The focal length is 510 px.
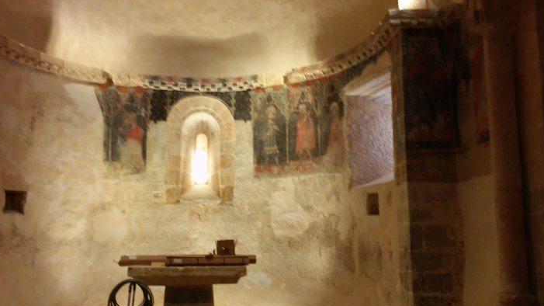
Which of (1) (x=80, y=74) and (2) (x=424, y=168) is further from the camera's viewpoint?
(1) (x=80, y=74)

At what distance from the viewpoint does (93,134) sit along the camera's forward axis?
908 cm

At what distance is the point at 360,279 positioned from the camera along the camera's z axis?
788cm

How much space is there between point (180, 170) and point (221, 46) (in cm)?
263

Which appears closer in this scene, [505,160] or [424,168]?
[505,160]

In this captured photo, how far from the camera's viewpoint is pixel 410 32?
6714 mm

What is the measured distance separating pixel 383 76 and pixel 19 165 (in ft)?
18.5

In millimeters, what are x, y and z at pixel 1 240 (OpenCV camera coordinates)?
(-3914, 1265, 7303)

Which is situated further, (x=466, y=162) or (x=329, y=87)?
(x=329, y=87)

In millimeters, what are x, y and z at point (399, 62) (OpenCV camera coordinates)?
(1658, -1179, 6768)

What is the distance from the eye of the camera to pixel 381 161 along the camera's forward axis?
840 cm

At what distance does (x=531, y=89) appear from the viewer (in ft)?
16.1

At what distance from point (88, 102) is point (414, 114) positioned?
18.6 feet

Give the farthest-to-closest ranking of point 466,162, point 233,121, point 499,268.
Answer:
point 233,121, point 466,162, point 499,268

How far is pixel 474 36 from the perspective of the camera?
6.10 metres

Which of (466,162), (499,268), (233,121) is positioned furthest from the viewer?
(233,121)

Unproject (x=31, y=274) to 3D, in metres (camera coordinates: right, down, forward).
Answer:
(-3.71, 1.87, 7.78)

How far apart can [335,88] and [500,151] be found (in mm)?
3936

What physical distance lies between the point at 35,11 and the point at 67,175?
2.78 meters

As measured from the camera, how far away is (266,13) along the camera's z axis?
972 cm

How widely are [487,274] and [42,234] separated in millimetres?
6476

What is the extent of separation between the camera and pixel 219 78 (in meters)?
10.1

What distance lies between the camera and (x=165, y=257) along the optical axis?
6769mm
